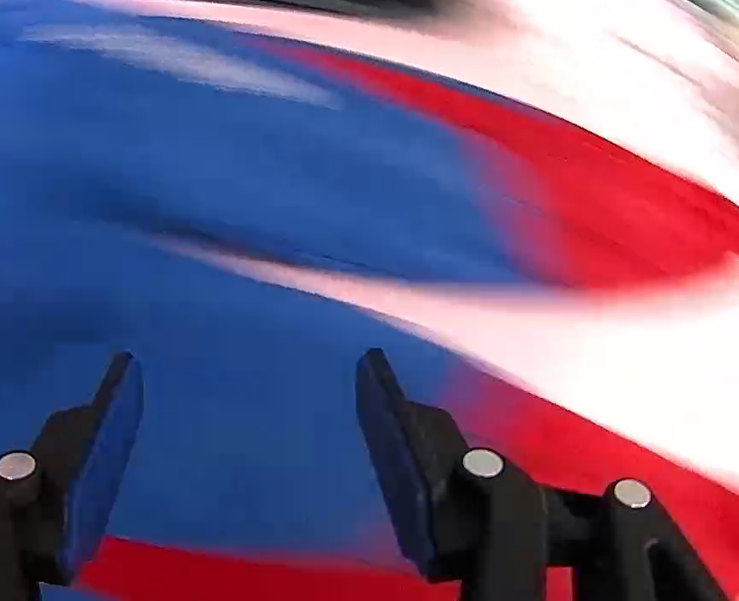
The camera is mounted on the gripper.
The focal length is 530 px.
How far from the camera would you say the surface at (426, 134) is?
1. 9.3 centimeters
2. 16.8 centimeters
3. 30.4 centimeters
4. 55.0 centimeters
3

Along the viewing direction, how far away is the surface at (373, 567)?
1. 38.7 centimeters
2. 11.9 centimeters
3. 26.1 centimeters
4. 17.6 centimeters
4

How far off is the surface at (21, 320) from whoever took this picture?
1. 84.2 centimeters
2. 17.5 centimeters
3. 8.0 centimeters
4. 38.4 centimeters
2

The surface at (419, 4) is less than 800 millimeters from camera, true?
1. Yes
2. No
1

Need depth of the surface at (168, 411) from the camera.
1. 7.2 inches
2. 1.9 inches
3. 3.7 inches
1

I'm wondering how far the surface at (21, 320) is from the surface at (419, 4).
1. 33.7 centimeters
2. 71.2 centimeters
1

